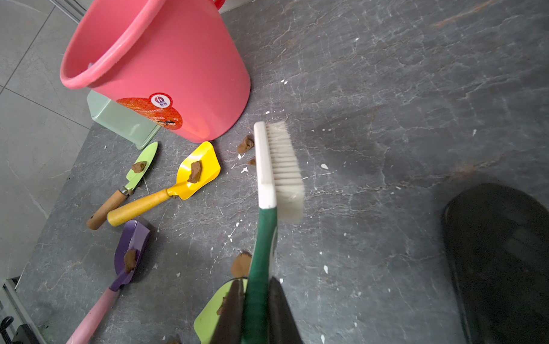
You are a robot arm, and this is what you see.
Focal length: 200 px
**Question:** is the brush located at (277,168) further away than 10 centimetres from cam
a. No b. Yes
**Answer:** b

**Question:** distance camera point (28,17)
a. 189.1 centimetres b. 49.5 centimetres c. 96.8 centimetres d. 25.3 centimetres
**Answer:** b

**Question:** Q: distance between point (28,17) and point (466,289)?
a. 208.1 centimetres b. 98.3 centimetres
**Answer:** b

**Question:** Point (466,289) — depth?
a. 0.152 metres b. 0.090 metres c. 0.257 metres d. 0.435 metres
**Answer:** a

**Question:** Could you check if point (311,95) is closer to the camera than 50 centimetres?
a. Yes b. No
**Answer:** a

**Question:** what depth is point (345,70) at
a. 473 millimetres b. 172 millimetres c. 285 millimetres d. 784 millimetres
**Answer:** c

